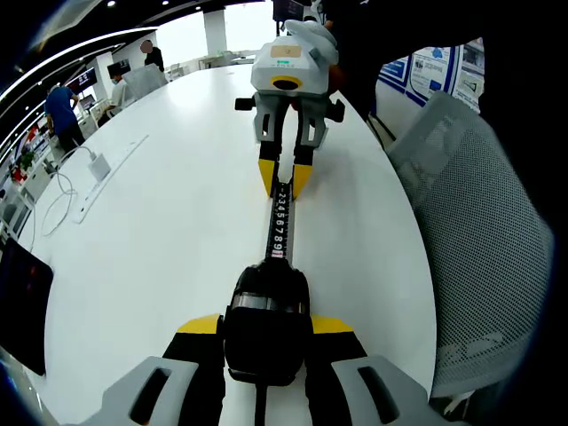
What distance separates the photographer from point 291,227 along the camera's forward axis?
0.685 feet

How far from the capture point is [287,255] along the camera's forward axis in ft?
0.609

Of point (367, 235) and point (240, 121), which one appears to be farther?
point (240, 121)

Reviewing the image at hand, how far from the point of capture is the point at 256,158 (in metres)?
0.289

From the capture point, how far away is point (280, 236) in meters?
0.196

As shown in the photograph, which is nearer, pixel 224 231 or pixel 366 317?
pixel 366 317

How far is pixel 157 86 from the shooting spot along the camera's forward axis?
3.422 ft

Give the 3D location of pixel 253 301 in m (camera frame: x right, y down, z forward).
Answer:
(-0.009, 0.035, 0.081)

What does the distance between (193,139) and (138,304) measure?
32.0 cm

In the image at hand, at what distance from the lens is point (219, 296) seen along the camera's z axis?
0.550 ft

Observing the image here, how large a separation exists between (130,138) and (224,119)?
0.306 metres

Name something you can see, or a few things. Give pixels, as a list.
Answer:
- grey mesh chair [480, 223]

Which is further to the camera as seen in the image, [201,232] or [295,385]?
[201,232]

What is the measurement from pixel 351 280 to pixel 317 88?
189 mm

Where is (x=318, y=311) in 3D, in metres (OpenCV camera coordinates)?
(0.042, 0.082, 0.160)

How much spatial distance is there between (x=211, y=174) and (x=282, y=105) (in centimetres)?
14.6

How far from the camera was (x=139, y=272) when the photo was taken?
0.177m

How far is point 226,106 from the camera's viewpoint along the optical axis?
0.453 meters
